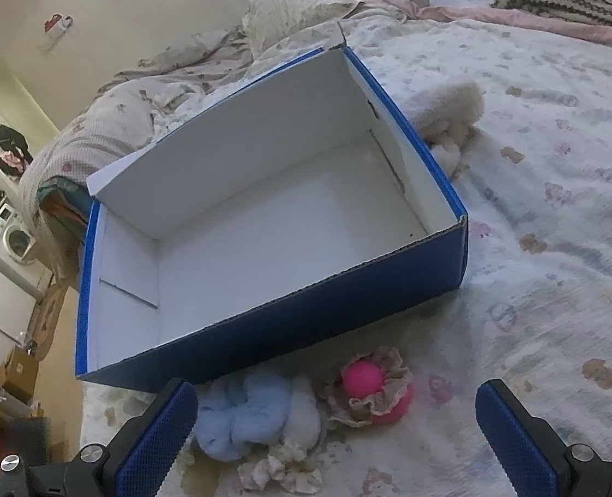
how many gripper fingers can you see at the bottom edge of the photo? there are two gripper fingers.
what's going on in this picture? an open, empty cardboard box sits on a bed with a patterned sheet, with some soft toys around it and a gripper reaching in from below.
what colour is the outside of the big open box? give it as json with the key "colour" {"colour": "blue"}
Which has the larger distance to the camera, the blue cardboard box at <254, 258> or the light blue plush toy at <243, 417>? the blue cardboard box
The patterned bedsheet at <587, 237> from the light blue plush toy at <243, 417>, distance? 32.3 cm
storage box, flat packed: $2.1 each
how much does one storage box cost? $2.1 each
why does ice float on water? ice floats because it's less dense than liquid water.
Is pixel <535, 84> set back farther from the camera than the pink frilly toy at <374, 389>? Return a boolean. true
